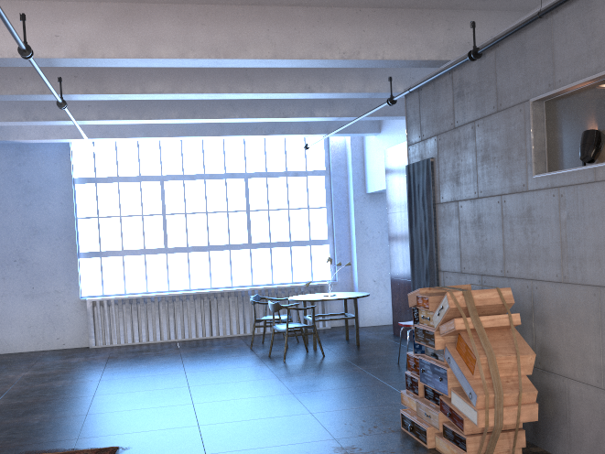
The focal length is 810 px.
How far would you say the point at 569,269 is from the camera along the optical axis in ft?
18.5

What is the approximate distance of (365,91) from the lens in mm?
9906

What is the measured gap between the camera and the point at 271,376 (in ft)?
33.8

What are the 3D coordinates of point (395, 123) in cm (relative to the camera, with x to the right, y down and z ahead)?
(151, -168, 1312)

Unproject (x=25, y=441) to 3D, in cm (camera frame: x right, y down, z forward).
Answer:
(-256, 199, 766)

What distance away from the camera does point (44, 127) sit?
42.8 feet

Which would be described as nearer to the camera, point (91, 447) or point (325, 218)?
point (91, 447)

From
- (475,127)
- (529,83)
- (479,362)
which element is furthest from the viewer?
(475,127)

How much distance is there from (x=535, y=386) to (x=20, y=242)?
10679 mm

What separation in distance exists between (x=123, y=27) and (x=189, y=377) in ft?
15.9

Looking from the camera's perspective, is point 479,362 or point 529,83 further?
point 529,83

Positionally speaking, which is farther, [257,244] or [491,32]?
[257,244]

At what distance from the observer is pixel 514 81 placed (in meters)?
6.41

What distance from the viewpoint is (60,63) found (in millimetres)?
7741

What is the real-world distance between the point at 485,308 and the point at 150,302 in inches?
378

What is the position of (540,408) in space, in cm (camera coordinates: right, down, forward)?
(186, 142, 617)

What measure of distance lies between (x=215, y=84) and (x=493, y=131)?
12.8ft

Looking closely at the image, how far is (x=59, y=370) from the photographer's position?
1205cm

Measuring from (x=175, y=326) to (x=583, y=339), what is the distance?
34.1 ft

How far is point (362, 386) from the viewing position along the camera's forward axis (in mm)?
9231

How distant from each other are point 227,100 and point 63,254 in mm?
4896

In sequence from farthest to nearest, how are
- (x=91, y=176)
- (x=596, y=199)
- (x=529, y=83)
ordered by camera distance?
1. (x=91, y=176)
2. (x=529, y=83)
3. (x=596, y=199)

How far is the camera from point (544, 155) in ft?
20.2
